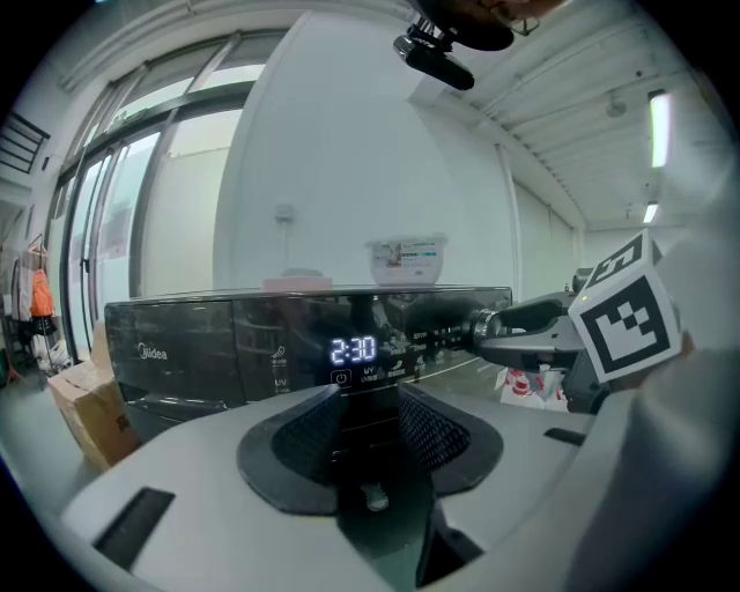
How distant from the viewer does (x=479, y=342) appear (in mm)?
188

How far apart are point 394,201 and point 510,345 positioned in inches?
41.83

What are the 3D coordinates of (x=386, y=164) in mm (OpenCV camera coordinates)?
(103, -845, 963)

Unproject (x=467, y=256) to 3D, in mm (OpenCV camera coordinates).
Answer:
(733, -304, 1204)

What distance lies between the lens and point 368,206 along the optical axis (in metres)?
0.948

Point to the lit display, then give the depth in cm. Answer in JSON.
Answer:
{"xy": [353, 350], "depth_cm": 14.8}

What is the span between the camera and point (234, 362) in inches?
4.64

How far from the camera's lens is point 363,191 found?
0.933 meters

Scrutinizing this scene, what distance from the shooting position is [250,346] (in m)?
0.122

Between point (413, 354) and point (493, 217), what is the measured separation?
5.686 feet

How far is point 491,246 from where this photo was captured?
1.301 metres

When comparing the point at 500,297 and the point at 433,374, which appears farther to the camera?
the point at 500,297

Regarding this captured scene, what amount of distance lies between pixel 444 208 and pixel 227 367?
1.372 m

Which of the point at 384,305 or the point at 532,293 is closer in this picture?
the point at 384,305

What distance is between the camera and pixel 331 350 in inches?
5.61

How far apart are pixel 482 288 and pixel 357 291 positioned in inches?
6.81

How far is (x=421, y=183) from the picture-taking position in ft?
3.429

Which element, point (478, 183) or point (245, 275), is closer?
point (245, 275)
